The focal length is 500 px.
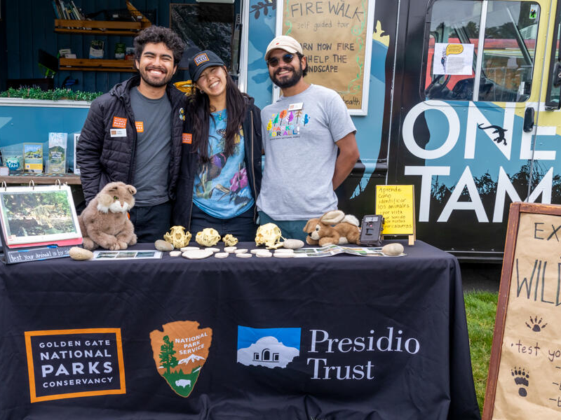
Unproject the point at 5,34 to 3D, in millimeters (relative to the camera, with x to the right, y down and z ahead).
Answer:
(-3146, -2013, 5601)

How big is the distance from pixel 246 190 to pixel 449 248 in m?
2.07

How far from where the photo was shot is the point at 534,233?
2.13m

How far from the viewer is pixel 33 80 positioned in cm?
540

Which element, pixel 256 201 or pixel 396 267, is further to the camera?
pixel 256 201

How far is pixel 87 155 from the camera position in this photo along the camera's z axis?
258 cm

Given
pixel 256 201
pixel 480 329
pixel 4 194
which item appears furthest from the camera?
pixel 480 329

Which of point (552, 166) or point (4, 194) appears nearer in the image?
point (4, 194)

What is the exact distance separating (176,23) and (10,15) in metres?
1.88

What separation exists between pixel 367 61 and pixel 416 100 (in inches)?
19.1

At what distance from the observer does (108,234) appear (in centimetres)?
223

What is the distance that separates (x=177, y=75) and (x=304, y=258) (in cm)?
453

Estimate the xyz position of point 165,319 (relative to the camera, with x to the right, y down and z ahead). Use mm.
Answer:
(-488, 466, 2110)

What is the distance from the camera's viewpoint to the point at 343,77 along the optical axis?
3662 millimetres

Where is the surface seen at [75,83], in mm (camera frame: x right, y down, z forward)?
(-2500, -1542, 5998)

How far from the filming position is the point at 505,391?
2114 mm

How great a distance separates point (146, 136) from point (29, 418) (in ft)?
4.67

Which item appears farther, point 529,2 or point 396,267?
point 529,2

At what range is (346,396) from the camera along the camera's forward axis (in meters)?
2.27

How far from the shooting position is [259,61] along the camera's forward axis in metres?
3.64

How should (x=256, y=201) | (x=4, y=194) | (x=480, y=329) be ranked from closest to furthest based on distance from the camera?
(x=4, y=194)
(x=256, y=201)
(x=480, y=329)

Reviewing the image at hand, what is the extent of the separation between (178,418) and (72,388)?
47cm

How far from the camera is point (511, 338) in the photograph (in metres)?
2.12
